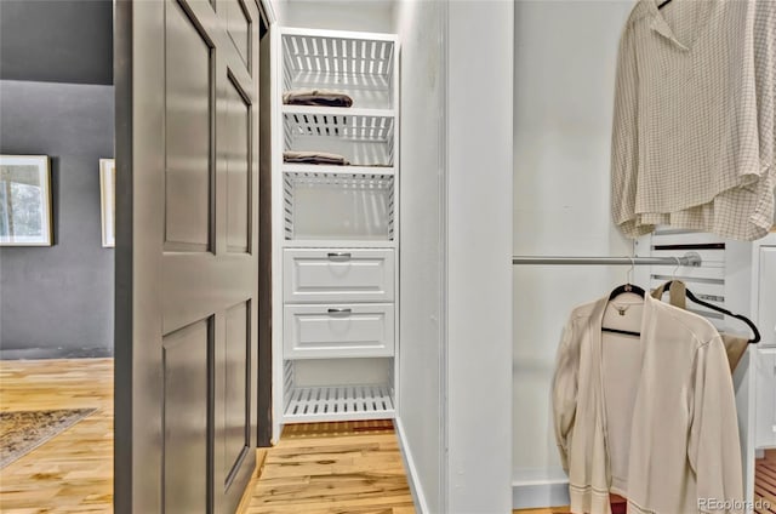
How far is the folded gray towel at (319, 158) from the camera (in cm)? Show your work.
Edges: (282, 156), (346, 159)
Physical span ≈ 31.5 cm
Span in pixels = √((346 - 282)² + (159 - 156)²) = 64 px
Focal length ≈ 350 px
Distance = focal length · physical span / span in pixels = 350 · 31.5 / 64 = 172.3 cm
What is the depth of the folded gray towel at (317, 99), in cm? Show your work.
Edges: (282, 97), (353, 100)
Physical span ≈ 34.6 cm
Span in pixels = √((353 - 282)² + (100 - 97)²) = 71 px
Distance = focal length · physical span / span in pixels = 350 · 34.6 / 71 = 170.6 cm
